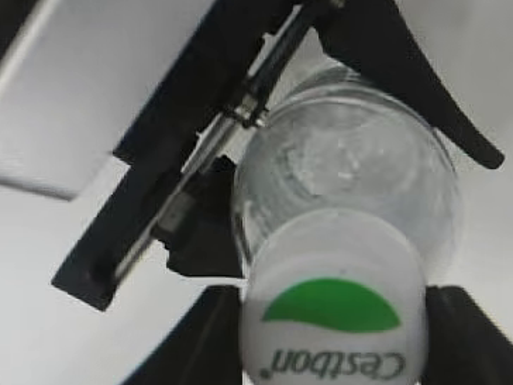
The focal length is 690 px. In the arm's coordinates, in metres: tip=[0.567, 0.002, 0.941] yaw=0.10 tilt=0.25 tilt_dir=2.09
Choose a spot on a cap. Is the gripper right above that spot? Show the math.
Cap: pixel (327, 333)
Where the gripper would land: (334, 336)
Gap right in the picture ≈ 0.000 m
Gap up in the picture ≈ 0.006 m
Picture right, in the arm's axes = (cos(yaw), sin(yaw)) = (cos(0.10), sin(0.10)) = (0.995, 0.100)
Picture up, in the arm's axes = (-sin(yaw), cos(yaw)) = (-0.100, 0.995)
Move = gap right × picture right + gap up × picture up = 0.000 × (0.995, 0.100) + 0.006 × (-0.100, 0.995) = (-0.001, 0.006) m
Target = tip + move = (0.567, 0.002) + (-0.001, 0.006) = (0.566, 0.008) m
Length of the move = √((-0.001)² + 0.006²) = 0.006 m
Lined up (within 0.02 m)? 0.006 < 0.02, so yes
